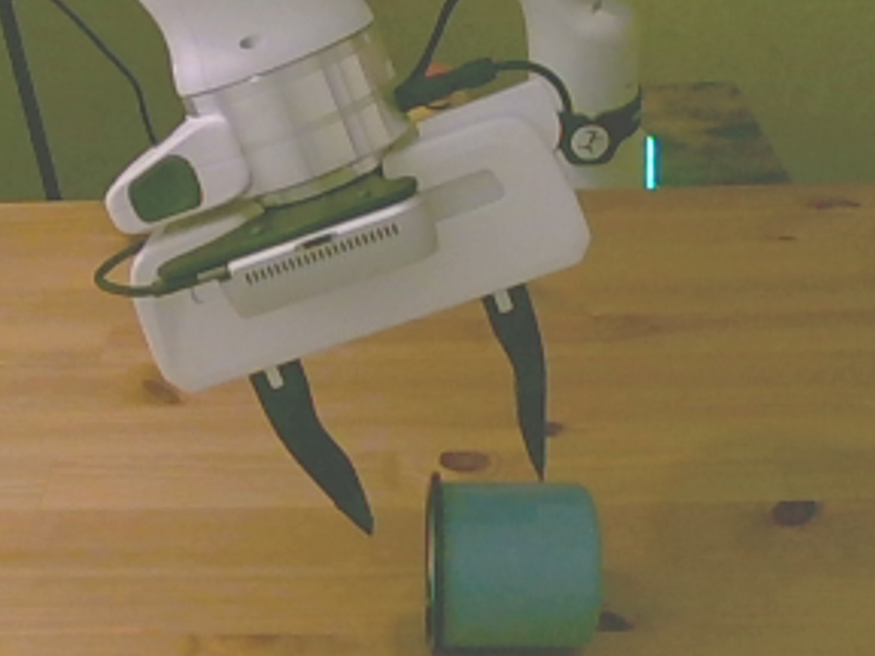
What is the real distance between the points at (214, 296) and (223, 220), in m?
0.04
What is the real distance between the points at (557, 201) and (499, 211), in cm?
2.4
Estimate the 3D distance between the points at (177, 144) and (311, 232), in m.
0.07
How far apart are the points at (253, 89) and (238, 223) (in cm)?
6.2
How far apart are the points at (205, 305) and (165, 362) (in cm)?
3.3
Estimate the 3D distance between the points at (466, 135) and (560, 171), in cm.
4.3
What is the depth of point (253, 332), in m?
0.52
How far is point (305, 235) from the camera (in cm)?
51.0
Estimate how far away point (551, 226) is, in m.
0.50
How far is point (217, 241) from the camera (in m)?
0.51
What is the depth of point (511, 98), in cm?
49.9
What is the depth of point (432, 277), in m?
0.51
